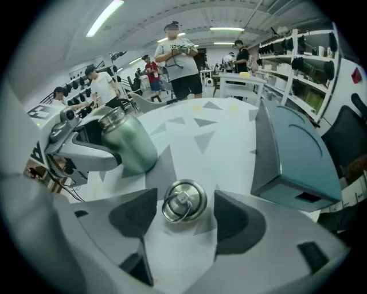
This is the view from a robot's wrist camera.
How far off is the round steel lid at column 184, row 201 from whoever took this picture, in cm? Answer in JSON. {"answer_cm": 8.7}
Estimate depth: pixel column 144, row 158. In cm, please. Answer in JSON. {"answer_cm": 14.1}
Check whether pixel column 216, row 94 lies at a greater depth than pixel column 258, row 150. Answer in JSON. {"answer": true}
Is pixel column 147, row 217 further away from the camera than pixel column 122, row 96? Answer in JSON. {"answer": false}
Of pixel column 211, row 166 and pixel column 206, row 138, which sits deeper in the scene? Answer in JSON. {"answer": "pixel column 206, row 138"}
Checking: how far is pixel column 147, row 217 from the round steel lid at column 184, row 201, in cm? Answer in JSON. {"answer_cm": 4.2}
